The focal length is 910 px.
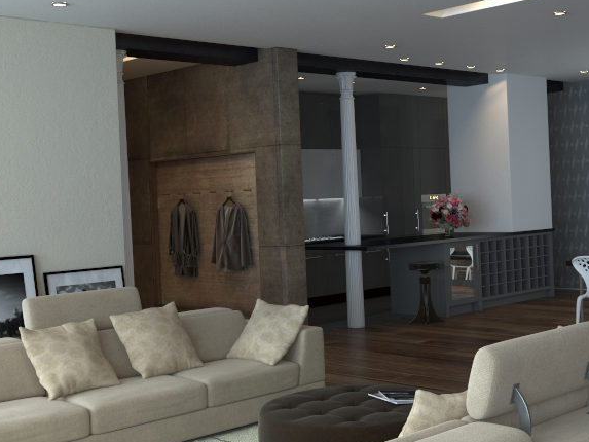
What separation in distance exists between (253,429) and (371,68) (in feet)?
18.0

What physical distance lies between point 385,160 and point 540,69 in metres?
2.88

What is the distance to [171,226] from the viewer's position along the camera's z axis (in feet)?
34.7

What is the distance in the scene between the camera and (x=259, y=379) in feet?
19.7

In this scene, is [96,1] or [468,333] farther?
[468,333]

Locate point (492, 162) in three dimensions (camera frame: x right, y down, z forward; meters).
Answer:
(2.60, -0.76, 11.79)

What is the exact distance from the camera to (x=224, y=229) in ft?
32.0

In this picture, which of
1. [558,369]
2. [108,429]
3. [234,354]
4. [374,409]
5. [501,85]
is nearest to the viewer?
[558,369]

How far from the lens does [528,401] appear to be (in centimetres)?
331

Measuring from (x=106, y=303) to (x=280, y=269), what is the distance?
3234 millimetres

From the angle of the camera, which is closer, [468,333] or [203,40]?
[203,40]

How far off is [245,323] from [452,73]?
5766mm

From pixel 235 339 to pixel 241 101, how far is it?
3580 millimetres

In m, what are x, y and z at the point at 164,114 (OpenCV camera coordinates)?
(-1.47, -1.22, 10.53)

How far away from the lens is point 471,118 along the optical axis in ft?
39.4

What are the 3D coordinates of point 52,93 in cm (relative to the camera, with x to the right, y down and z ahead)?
(-193, -103, 747)

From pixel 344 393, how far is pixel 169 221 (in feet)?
19.3

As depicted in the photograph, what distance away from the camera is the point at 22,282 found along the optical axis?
724 cm

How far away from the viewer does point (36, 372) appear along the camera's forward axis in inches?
216

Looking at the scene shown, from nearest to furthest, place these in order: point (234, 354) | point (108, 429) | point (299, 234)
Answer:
point (108, 429) < point (234, 354) < point (299, 234)

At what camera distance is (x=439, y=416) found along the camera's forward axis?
324 cm

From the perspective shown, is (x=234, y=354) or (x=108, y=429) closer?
(x=108, y=429)

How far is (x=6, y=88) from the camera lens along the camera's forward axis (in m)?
7.22
